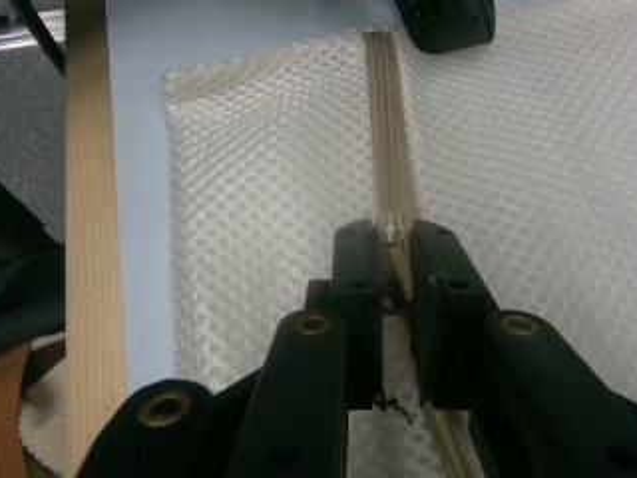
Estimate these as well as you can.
- Report the depth value at the zipper slider at (391, 232).
a. 0.107 m
b. 0.192 m
c. 0.345 m
d. 0.621 m
- a
- Kindly provide the distance between the zipper slider at (391, 232) and the spot at (90, 395).
a. 0.197 m
b. 0.107 m
- b
- Which is more close to camera, the spot at (90, 395) or the spot at (594, 353)?
a. the spot at (594, 353)
b. the spot at (90, 395)
- a
